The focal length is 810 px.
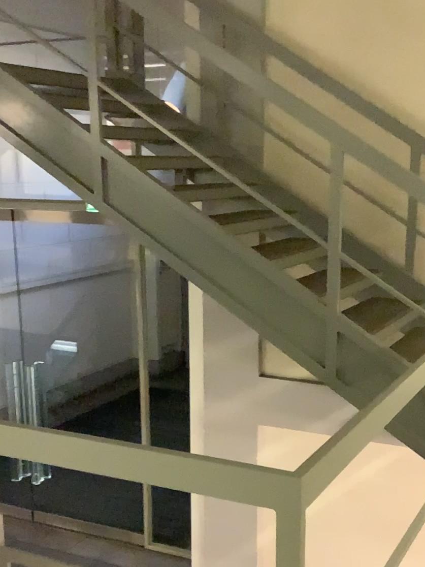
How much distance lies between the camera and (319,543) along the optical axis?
2.39 metres

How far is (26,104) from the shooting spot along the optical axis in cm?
444

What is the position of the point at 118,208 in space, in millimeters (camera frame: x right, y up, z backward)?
(-487, 387, -4221)

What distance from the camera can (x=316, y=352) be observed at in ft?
12.7

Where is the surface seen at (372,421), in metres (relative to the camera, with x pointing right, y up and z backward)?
(0.40, -0.34, -1.98)

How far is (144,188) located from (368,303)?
138 cm

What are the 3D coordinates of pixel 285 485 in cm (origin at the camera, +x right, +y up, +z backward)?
(15, -41, -160)

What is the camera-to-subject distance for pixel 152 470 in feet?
5.76

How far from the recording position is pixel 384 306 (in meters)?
4.42

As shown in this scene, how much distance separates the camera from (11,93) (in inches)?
177

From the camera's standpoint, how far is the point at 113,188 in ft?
13.8

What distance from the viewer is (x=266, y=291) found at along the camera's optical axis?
3.95 meters

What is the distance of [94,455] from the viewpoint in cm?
180
